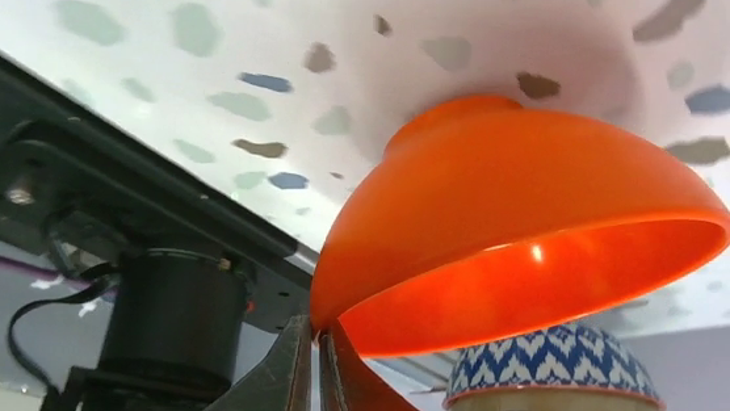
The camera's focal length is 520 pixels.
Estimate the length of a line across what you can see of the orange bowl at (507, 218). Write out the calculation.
Real size ~ 8.8 cm
Opposite edges: (320, 258), (689, 168)
Size in pixels = sqrt((689 - 320)**2 + (258 - 168)**2) = 380 px
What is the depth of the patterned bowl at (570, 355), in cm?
26.4
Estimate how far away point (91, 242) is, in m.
0.261
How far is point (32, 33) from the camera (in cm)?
15.5
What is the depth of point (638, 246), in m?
0.158
